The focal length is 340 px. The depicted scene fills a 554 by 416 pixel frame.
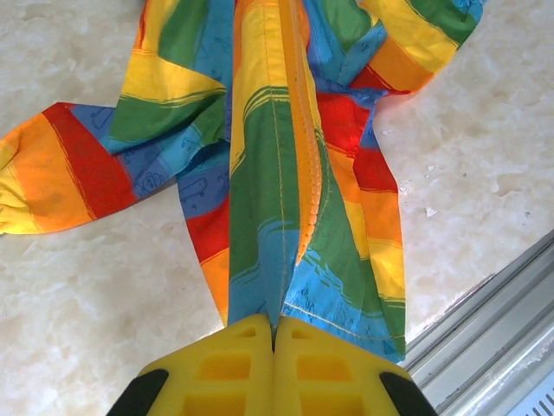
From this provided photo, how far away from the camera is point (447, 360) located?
1.211 feet

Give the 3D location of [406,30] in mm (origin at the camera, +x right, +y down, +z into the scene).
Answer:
(190, -253, 474)

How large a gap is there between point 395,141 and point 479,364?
27.4 centimetres

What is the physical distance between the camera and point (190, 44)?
14.68 inches

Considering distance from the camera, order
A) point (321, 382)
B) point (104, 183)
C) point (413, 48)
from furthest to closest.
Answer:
1. point (413, 48)
2. point (104, 183)
3. point (321, 382)

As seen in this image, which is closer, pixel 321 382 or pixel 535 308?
pixel 321 382

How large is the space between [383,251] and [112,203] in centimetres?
31.4

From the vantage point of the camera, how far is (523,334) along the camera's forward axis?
1.235 ft

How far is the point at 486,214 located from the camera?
412 millimetres

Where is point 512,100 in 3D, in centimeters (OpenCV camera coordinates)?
(32.5, -14.9, 45.3)

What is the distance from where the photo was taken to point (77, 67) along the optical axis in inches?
18.13

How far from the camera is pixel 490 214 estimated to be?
1.352ft

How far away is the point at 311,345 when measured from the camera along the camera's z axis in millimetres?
74

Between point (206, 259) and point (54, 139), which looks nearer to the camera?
point (206, 259)

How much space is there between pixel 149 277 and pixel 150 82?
0.226 m

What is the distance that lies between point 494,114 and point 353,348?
0.492 meters

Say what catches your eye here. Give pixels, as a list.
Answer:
- orange zipper [303,173]

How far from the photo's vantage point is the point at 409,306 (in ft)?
1.258
